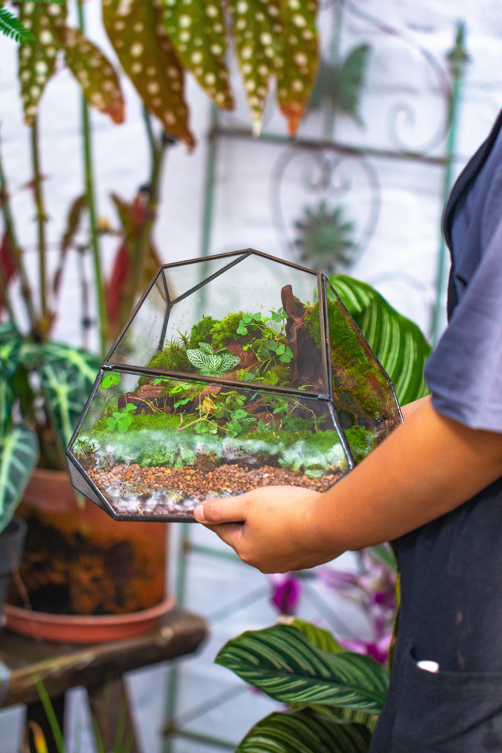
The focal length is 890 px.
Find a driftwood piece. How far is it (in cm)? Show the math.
Pixel: (302, 345)
Edges: (286, 285), (314, 390)
Apparent span = sqrt((314 - 286)**2 + (390 - 285)**2) = 109 px
Actual span ~ 8.2 cm
Distance from the camera = focal length * actual span / apparent span = 890 * 8.2 / 109 = 67.0 cm
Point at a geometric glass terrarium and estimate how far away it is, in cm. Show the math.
Pixel: (229, 391)
Edges: (68, 457), (362, 335)
Apparent span = sqrt((362 - 68)**2 + (457 - 335)**2) = 318 px
Actual span ~ 24.6 cm
Distance from the camera = focal length * actual span / apparent span = 890 * 24.6 / 318 = 68.8 cm
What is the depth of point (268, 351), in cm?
67.7
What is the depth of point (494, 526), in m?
0.635
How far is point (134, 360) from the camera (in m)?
0.693
